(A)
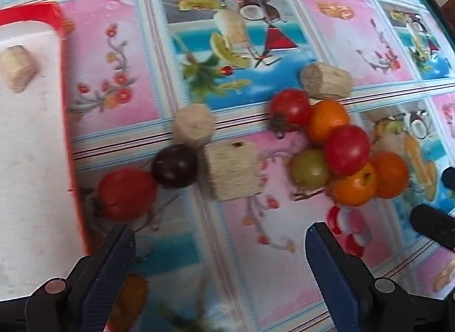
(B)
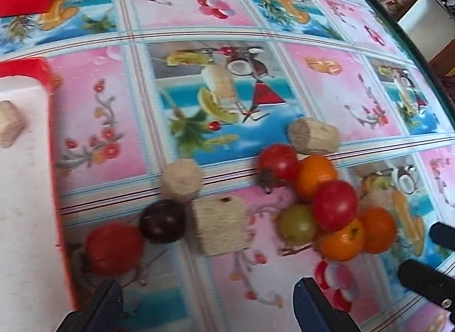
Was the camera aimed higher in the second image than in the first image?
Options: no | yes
yes
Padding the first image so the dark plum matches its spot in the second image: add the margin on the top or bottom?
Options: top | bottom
top
